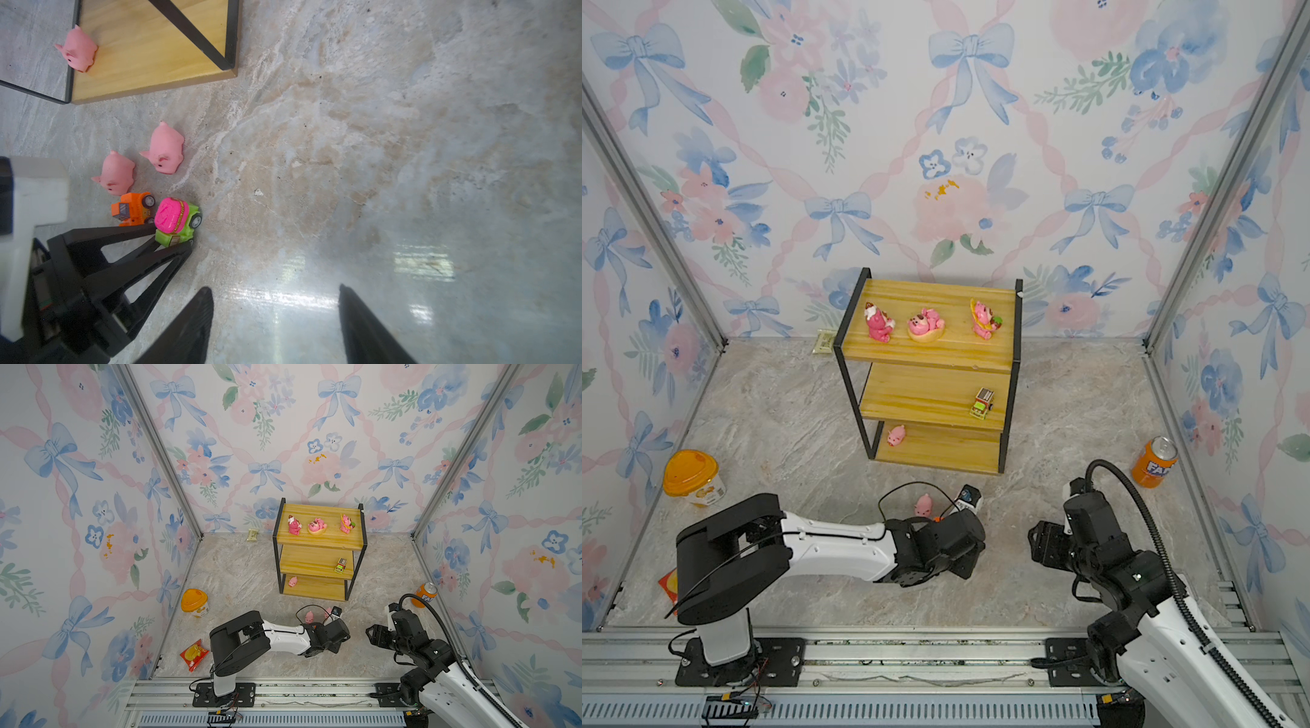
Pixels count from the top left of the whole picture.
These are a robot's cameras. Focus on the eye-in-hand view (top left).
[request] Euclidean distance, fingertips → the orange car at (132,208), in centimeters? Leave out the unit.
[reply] 19.8
